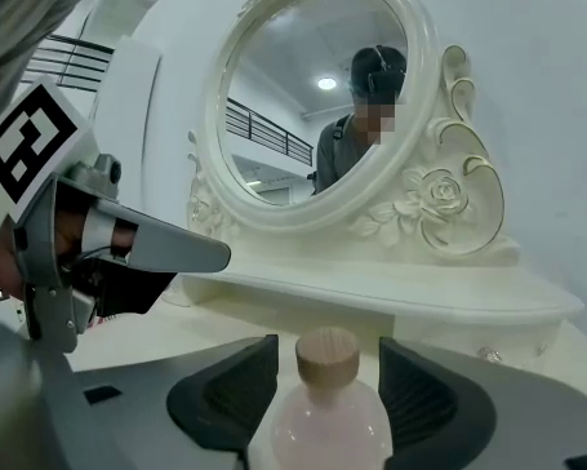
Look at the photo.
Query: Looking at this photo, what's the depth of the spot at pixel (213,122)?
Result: roughly 45.6 centimetres
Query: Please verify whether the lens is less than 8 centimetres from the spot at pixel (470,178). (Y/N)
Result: N
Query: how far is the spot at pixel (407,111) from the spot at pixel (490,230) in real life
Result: roughly 19.3 centimetres
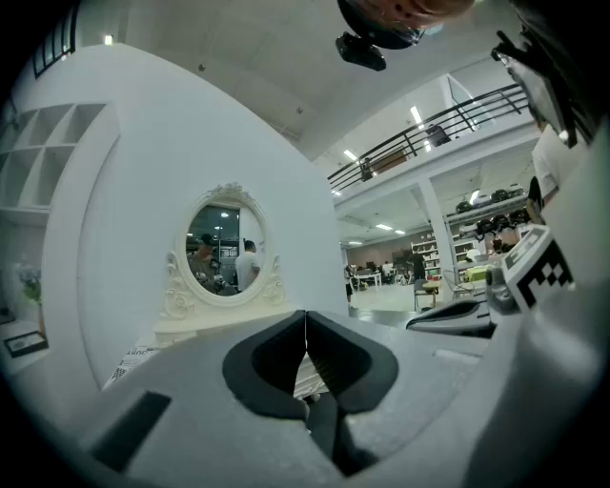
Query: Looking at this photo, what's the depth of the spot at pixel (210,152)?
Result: roughly 73.7 centimetres
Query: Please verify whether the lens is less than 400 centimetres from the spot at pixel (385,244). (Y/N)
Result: N
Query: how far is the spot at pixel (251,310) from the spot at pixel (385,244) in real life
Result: roughly 642.4 centimetres
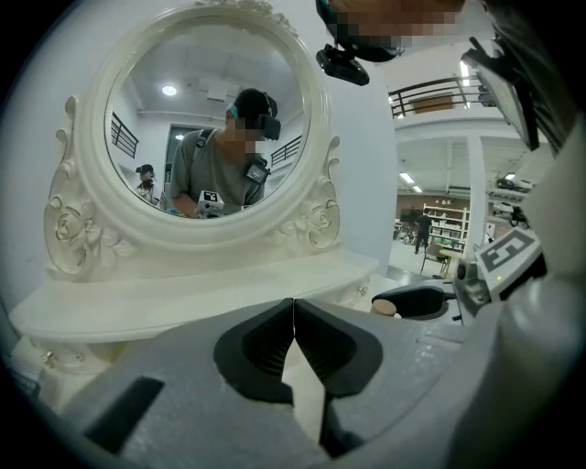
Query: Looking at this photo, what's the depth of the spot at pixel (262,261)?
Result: roughly 27.9 centimetres
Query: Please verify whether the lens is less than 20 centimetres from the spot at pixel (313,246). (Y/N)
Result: N
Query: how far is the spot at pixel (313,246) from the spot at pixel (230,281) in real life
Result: roughly 21.3 centimetres
